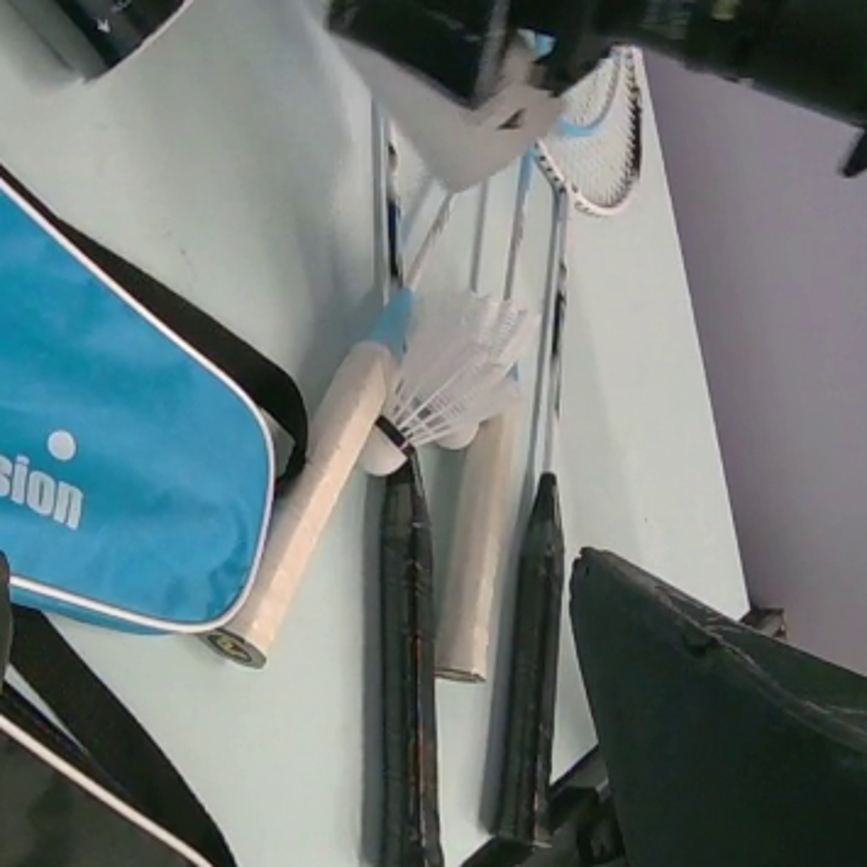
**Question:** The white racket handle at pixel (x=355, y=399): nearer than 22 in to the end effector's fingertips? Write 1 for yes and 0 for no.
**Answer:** 1

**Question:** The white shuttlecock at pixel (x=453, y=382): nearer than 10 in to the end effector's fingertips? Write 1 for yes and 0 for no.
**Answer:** 0

